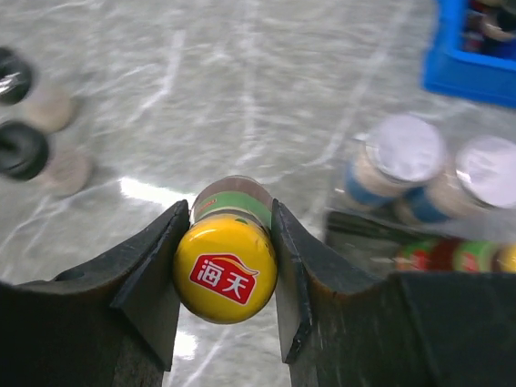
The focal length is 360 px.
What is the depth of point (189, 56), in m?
0.495
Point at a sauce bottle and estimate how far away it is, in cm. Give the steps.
Position in the image: (3, 76)
Endpoints: (1, 104), (30, 65)
Size in the image = √((30 - 1)² + (104 - 65)²) = 49 px
Physical size ≈ 5.4 cm
Depth = focal length × physical size / size in the image = 360 × 5.4 / 49 = 39.7 cm
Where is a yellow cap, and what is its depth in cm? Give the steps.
Position in the image: (226, 266)
Endpoints: (224, 214), (224, 323)
Size in the image = 323 - 214 = 109 px
Physical size ≈ 3.4 cm
Depth = focal length × physical size / size in the image = 360 × 3.4 / 109 = 11.2 cm
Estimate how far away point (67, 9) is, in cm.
53.2
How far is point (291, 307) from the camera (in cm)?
7.4
